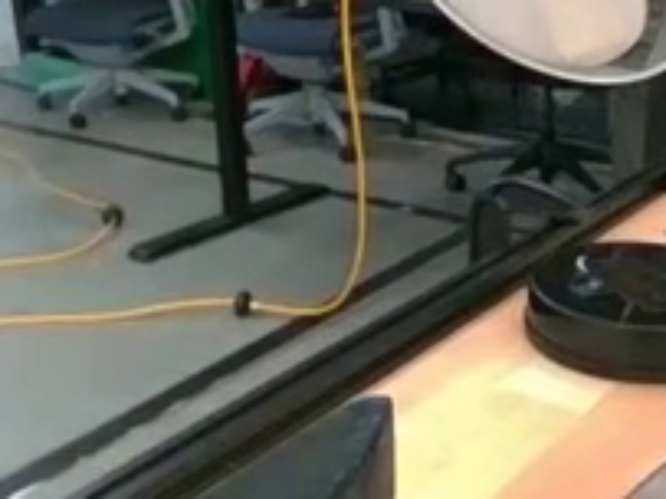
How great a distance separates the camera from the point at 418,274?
9.267 ft

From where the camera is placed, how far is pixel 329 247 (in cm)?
301.8

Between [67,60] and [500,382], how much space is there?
4.19 m

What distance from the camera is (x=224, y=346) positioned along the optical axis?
2.50m

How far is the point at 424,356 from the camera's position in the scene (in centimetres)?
56.0

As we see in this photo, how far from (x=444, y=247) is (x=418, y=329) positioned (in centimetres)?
244.0

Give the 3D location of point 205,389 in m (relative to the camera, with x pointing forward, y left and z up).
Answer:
(2.311, 0.257, -0.294)

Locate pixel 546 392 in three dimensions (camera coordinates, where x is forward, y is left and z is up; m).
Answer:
(0.514, -0.106, -0.070)

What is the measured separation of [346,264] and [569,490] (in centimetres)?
247.6

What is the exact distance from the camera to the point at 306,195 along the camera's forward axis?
3.36 metres

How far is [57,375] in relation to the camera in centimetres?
241.1

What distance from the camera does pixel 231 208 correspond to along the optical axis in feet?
10.47

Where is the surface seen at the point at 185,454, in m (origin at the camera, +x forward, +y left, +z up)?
(0.452, 0.058, -0.084)

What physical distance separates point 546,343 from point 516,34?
188 millimetres

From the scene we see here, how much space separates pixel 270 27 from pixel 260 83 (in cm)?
35.7

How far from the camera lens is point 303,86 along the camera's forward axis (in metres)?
3.75

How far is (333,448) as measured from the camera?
90 millimetres
